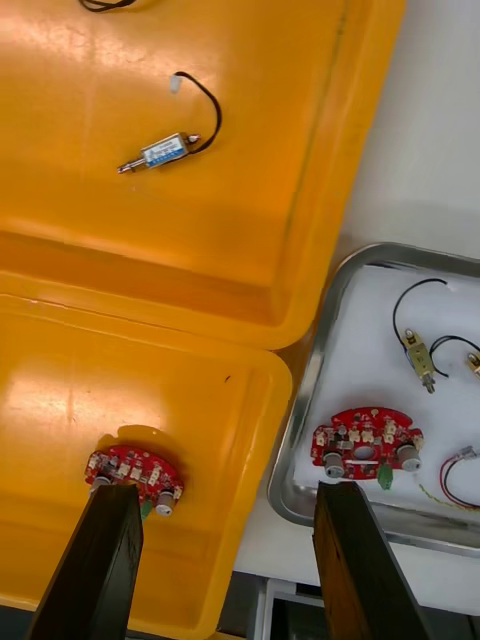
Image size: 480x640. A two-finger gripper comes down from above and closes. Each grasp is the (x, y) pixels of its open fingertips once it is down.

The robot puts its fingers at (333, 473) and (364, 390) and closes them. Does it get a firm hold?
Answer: Yes

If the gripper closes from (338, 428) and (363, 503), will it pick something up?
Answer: No

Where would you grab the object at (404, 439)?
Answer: [[368, 483], [417, 407]]

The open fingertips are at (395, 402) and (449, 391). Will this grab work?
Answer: No

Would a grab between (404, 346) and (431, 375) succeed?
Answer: No

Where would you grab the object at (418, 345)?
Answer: [[396, 370], [440, 351]]

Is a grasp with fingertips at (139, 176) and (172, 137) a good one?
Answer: No

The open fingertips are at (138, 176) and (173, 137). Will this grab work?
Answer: No

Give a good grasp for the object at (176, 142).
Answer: [[141, 132], [161, 183]]

